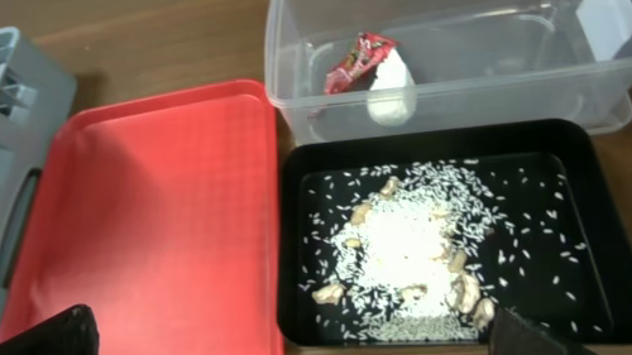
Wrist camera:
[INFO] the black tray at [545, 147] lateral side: right
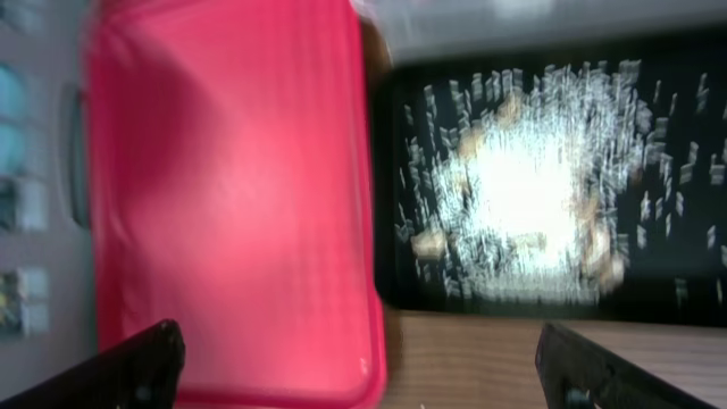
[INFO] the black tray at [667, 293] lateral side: right
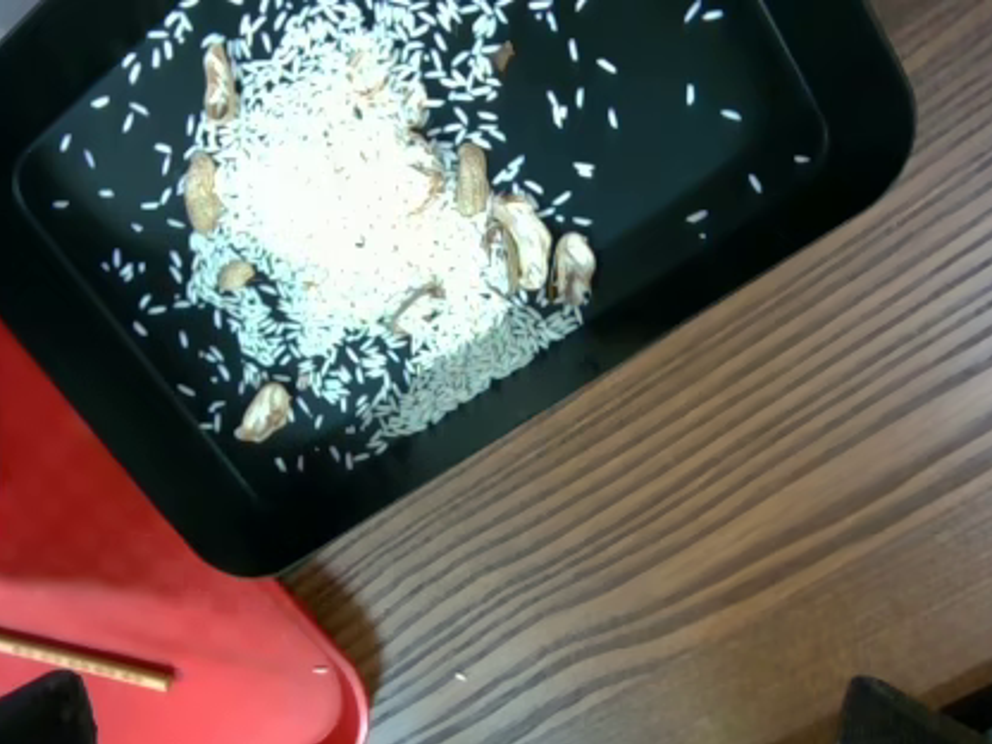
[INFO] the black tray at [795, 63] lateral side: right
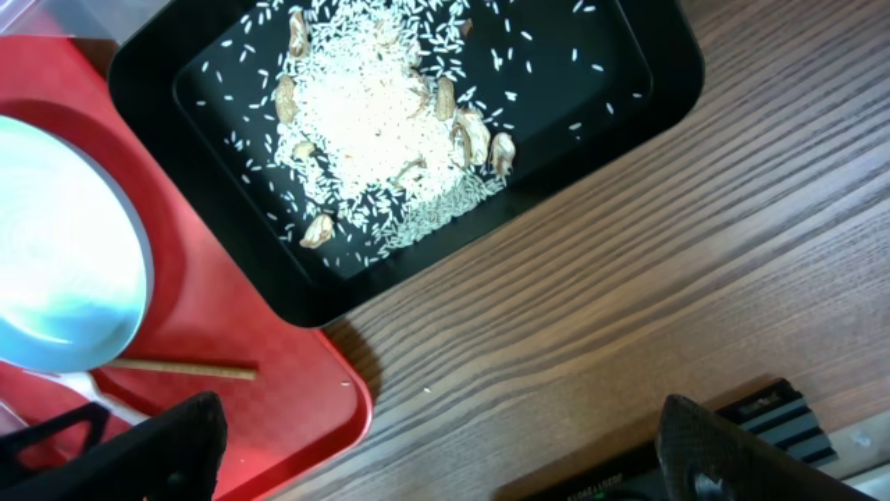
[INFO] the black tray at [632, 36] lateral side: right
